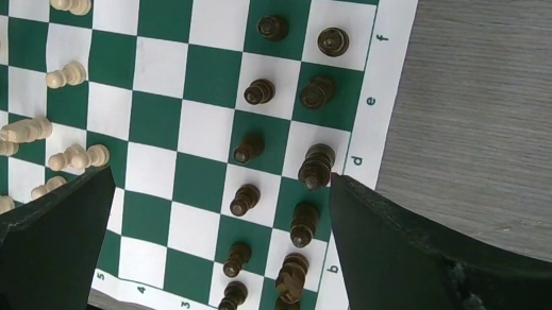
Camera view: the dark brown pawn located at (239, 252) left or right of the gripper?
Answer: right
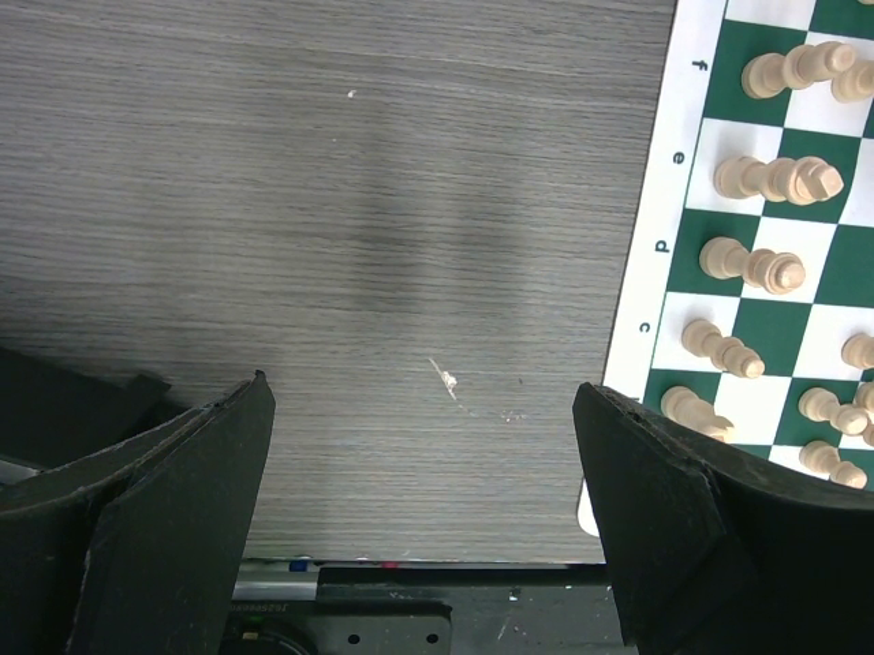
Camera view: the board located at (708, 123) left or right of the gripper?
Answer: right
